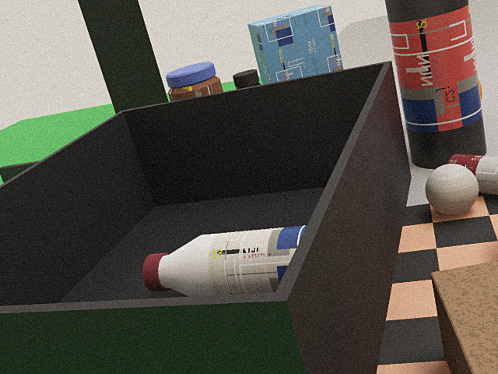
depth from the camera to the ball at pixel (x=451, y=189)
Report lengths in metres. Looks like 0.494 m.
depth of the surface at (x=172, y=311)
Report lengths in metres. Looks like 0.247 m.
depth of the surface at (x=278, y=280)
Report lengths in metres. Looks like 0.425 m.
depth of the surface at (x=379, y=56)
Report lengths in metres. Looks like 1.218 m.
